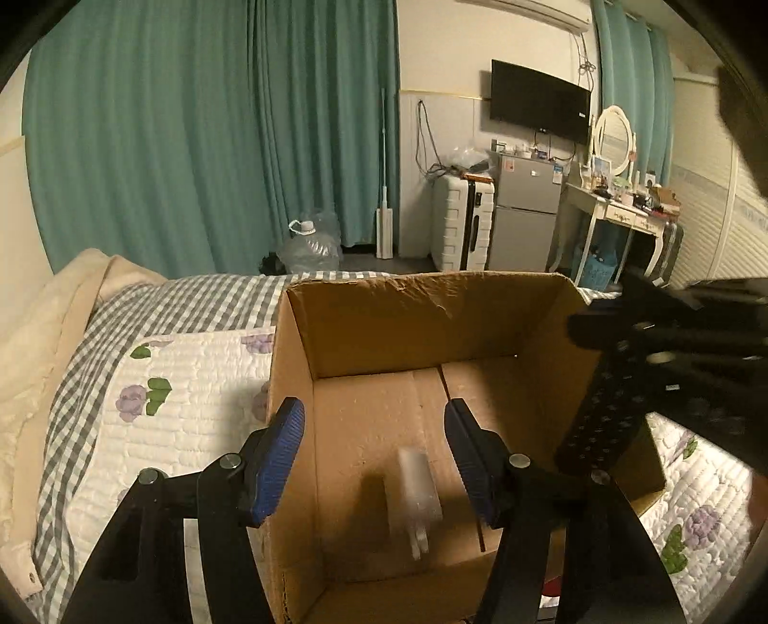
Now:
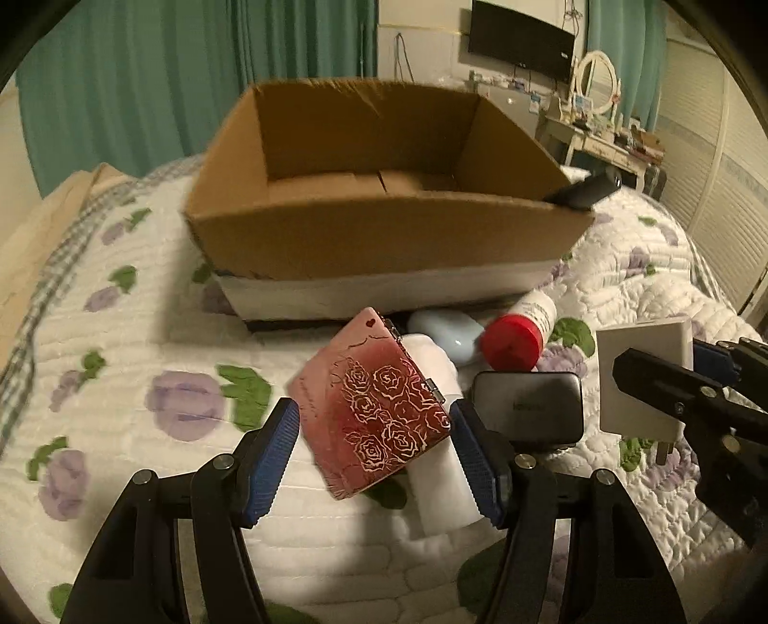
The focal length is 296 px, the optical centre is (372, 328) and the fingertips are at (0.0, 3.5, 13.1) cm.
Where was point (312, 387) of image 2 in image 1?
out of view
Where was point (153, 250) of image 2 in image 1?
[185, 457]
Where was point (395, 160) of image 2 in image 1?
[457, 352]
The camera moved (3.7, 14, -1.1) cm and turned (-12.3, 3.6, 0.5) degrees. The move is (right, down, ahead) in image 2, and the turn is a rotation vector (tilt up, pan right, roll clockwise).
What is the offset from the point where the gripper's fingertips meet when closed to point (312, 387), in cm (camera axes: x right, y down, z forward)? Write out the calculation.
Same point in image 1: out of view, so can't triangulate
Depth by eye ≈ 14.4 cm
Right of the camera = (x - centre x) * depth / focal length = (312 - 372) * 14.4 / 296 = -2.9 cm
Down from the camera = (y - centre y) * depth / focal length = (387 - 328) * 14.4 / 296 = 2.9 cm
Offset = (right, down, depth) - fingertips = (-2.9, 2.9, 14.4) - (0.0, 3.5, 13.1) = (-2.9, -0.6, 1.3) cm
Is that point where the fingertips would close? maybe
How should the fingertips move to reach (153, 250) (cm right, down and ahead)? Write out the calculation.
Same point in image 1: (185, 457)
Lens distortion: too large to triangulate
Depth by eye ≈ 21.4 cm
Right of the camera ≈ -20.6 cm
Down from the camera ≈ -7.3 cm
Offset = (right, down, depth) - fingertips = (-20.6, -7.3, 21.4) - (0.0, 3.5, 13.1) = (-20.6, -10.8, 8.3) cm
Is that point where the fingertips would close? no
